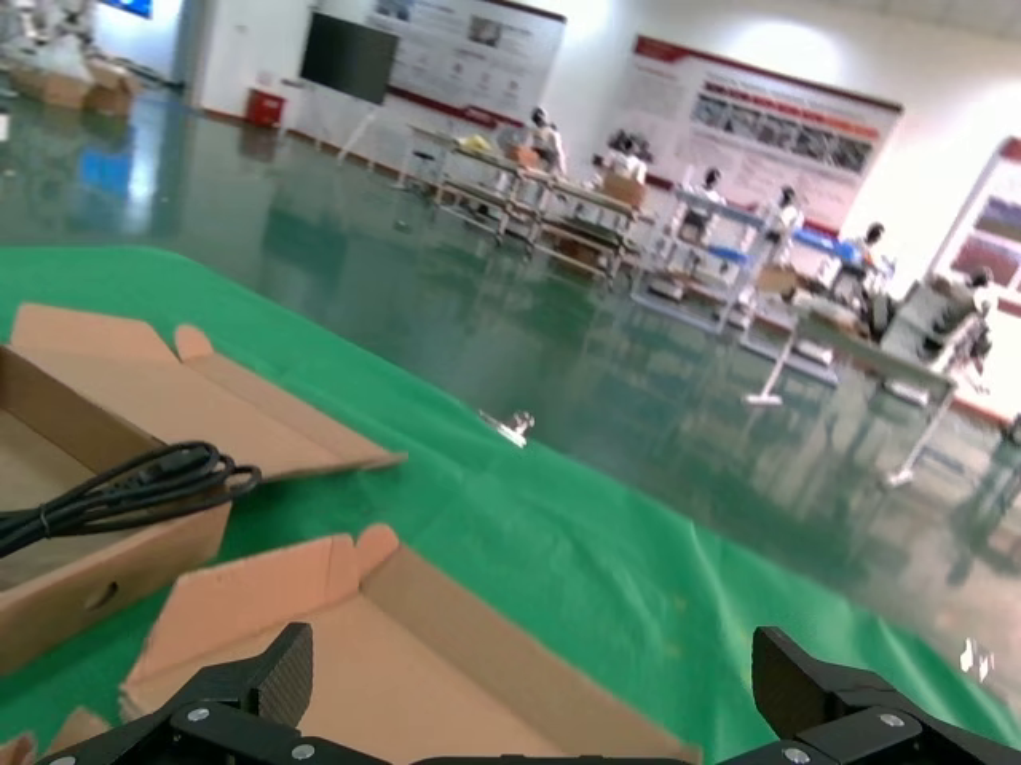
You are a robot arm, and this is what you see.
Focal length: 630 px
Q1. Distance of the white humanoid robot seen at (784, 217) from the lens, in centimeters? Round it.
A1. 404 centimeters.

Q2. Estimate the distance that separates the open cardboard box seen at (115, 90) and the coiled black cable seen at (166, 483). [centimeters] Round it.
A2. 680 centimeters.

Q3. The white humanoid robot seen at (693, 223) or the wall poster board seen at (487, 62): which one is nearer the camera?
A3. The white humanoid robot.

